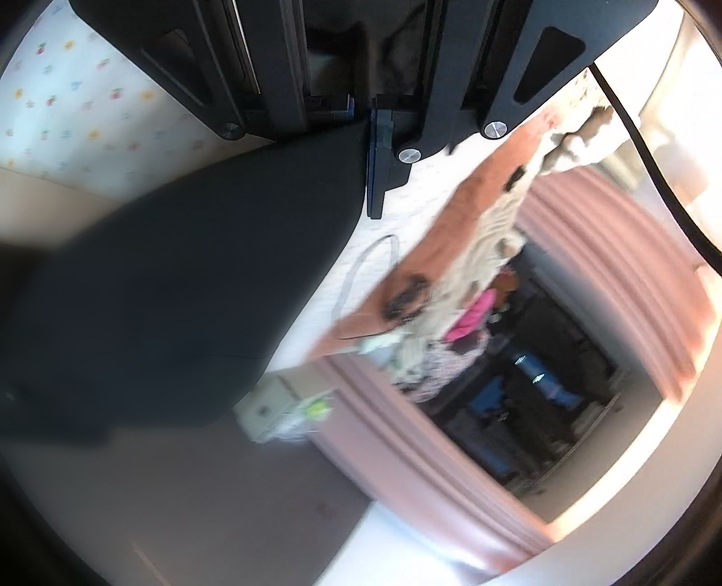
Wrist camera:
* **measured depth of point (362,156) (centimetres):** 9
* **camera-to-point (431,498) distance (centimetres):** 123
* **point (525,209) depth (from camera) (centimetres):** 129
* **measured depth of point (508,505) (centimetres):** 107
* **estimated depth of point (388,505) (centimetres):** 129
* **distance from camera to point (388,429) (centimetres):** 135
